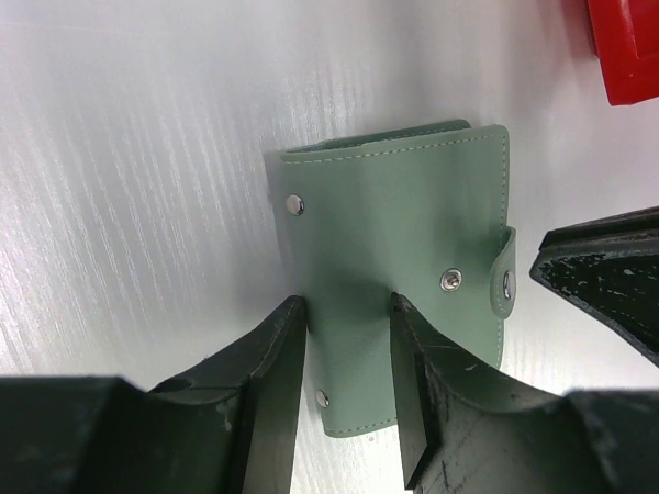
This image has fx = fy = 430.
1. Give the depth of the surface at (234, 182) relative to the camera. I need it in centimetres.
13.5 centimetres
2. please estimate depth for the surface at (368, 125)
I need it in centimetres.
14.6 centimetres
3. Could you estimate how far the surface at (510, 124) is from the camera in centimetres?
16.6 centimetres
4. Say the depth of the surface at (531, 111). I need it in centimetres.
16.8 centimetres
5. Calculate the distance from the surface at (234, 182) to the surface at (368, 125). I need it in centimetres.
4.9 centimetres
